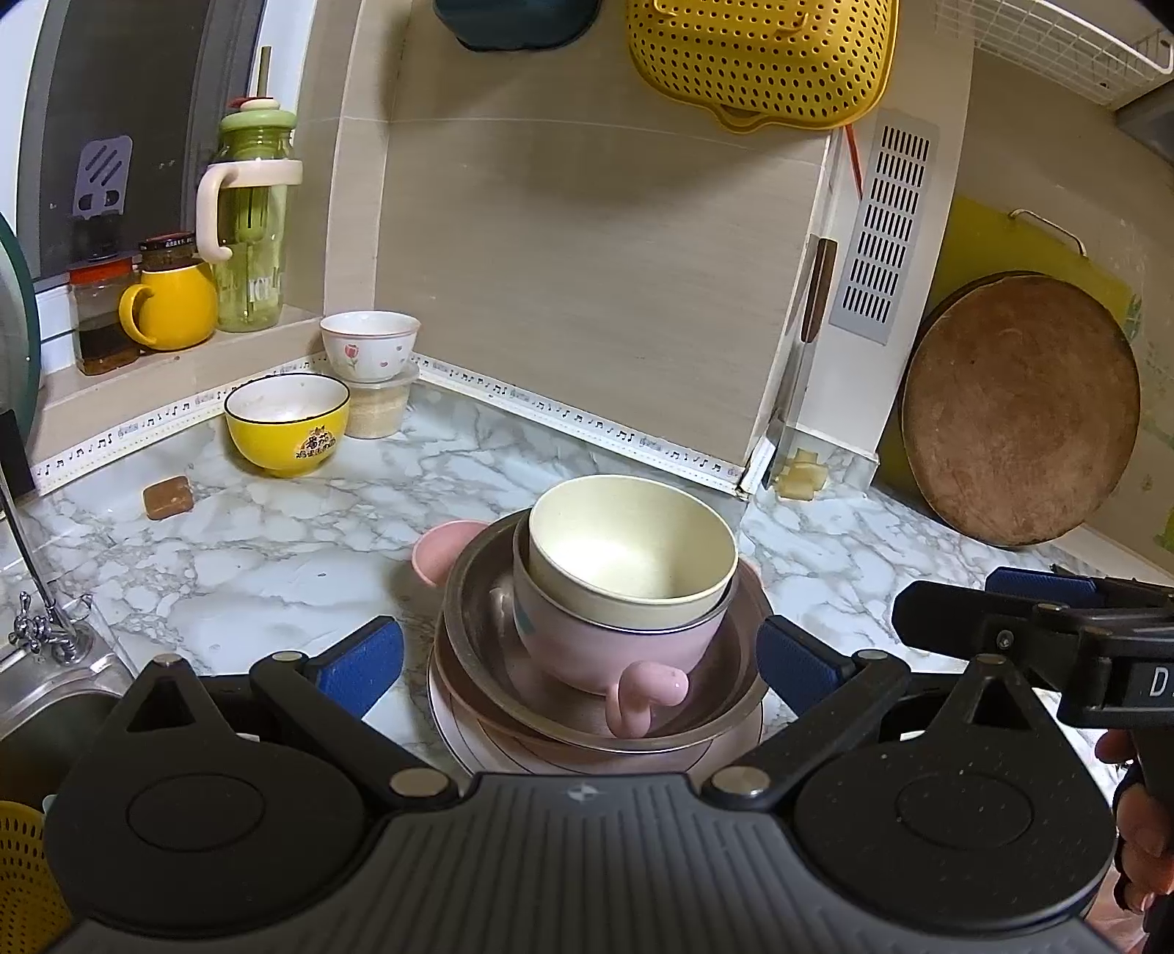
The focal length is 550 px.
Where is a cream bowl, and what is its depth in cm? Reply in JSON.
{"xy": [368, 346], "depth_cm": 51.8}
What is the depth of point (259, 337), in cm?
50.5
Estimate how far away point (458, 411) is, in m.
0.62
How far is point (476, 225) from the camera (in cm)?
53.1
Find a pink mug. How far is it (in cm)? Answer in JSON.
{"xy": [642, 671], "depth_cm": 22.6}
